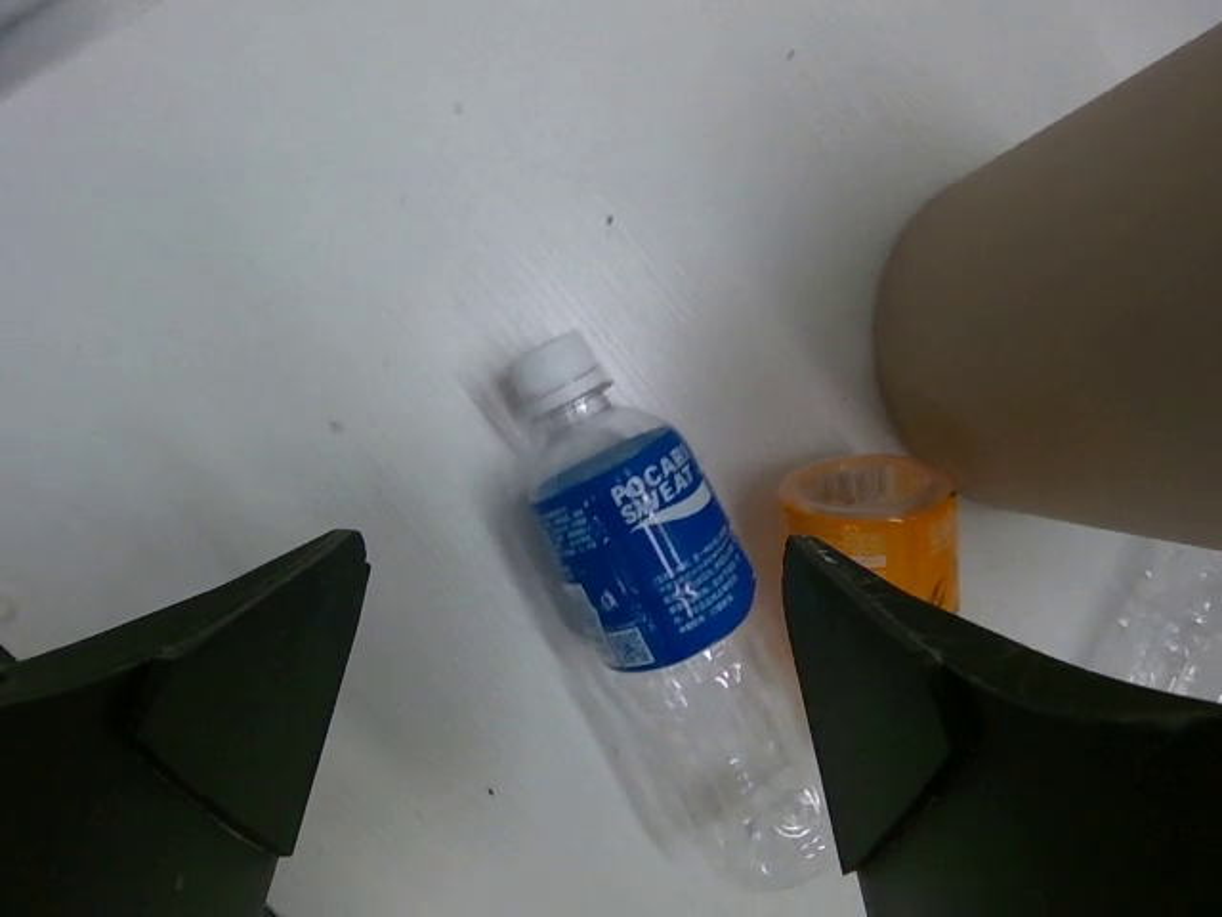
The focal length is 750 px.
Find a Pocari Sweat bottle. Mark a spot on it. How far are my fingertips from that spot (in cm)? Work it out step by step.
Where the fingertips would meet: pixel (569, 550), depth ≈ 14.9 cm
Pocari Sweat bottle: pixel (659, 581), depth ≈ 24.4 cm
Ahead = object depth - fingertip depth = 24.4 - 14.9 = 9.5 cm
Right of the fingertips ≈ 2.6 cm
Down from the fingertips ≈ 2.1 cm
Straight-line distance = √(ahead² + right² + down²) = √(9.5² + 2.6² + 2.1²) = 10.1 cm
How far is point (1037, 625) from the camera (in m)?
0.351
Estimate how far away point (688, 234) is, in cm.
30.9
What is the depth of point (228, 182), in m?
0.270
